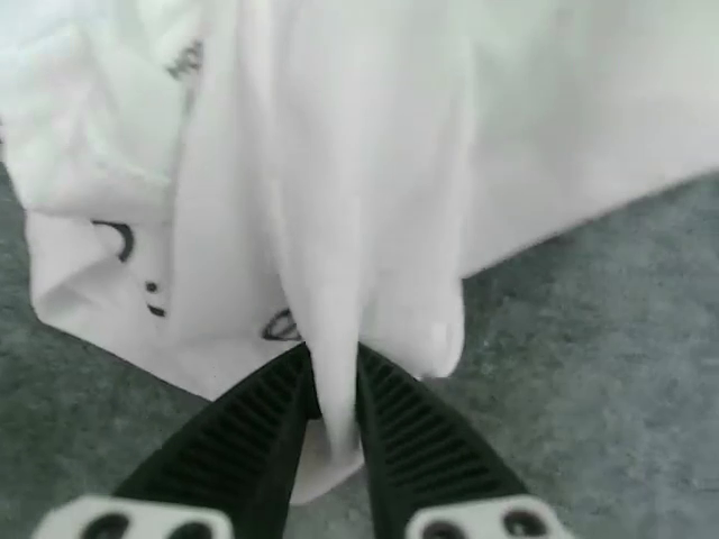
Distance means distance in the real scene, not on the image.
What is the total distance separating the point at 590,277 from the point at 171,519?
0.444 ft

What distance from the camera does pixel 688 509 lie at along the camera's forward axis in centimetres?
19.0

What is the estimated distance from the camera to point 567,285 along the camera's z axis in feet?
0.52

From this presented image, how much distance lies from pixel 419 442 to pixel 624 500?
0.13 metres

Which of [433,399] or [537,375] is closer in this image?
[433,399]

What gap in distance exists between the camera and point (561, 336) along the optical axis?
0.16 metres

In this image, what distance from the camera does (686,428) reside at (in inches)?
7.12

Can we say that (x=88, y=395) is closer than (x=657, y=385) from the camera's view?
Yes

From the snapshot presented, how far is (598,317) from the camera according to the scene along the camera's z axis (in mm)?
164

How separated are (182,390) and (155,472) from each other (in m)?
0.06

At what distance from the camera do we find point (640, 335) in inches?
6.62

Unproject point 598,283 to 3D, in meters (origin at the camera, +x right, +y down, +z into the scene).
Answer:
(0.072, 0.004, 0.161)

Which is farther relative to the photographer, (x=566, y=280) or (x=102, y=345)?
(x=566, y=280)

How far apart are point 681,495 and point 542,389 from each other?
7.7 cm

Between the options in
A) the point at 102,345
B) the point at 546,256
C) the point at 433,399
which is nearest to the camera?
the point at 433,399

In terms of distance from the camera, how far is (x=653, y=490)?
0.18 metres

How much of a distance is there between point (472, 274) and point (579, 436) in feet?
0.24

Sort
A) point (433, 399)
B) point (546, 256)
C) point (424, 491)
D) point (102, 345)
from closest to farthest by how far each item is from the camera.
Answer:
point (424, 491) → point (433, 399) → point (102, 345) → point (546, 256)

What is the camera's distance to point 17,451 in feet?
0.47

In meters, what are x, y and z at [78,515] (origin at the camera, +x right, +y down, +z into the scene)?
(-0.041, 0.034, 0.071)

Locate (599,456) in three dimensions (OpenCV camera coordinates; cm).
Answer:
(8.0, 6.5, 17.7)

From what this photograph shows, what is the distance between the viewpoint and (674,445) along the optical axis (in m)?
0.18

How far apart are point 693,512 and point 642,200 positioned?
12.5 cm
